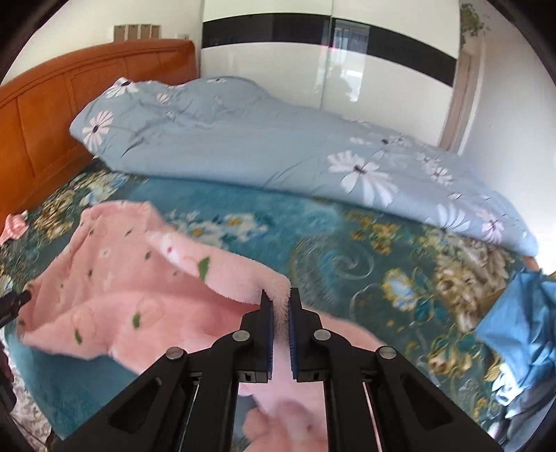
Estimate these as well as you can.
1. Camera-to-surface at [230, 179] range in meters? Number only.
0.524
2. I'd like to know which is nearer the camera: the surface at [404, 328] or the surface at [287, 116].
surface at [404, 328]
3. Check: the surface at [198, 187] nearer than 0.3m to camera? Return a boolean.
False
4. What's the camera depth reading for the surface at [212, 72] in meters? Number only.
1.358
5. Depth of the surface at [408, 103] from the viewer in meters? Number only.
1.168
